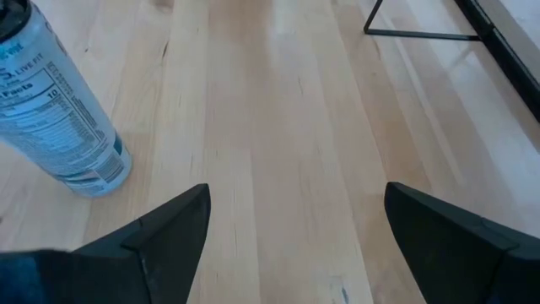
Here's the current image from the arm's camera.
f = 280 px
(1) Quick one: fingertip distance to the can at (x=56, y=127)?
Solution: roughly 147mm
